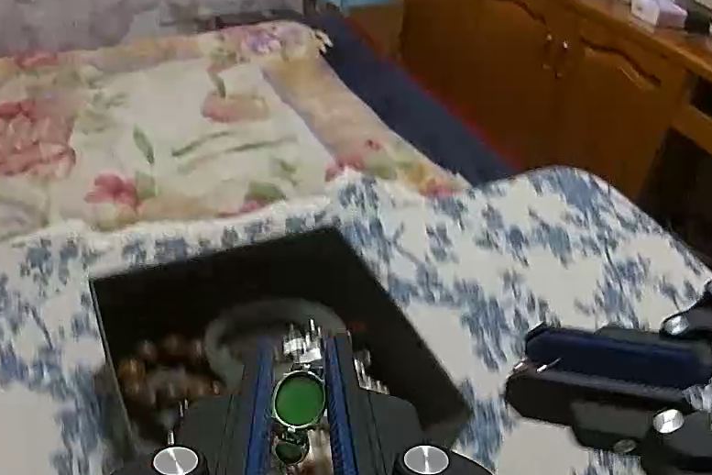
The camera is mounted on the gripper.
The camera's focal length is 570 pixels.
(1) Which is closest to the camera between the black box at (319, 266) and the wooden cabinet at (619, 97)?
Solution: The black box.
